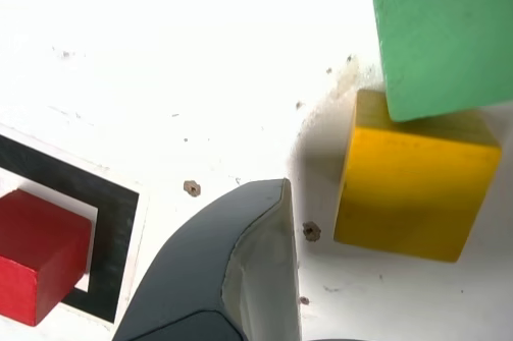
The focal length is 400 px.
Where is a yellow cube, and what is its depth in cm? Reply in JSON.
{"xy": [417, 176], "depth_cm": 11.4}
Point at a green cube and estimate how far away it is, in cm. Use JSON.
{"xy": [469, 41], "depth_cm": 9.4}
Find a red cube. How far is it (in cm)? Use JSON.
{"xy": [26, 244], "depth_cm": 17.0}
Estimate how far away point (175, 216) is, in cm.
18.5
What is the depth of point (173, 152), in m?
0.17
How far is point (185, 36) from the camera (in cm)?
14.2
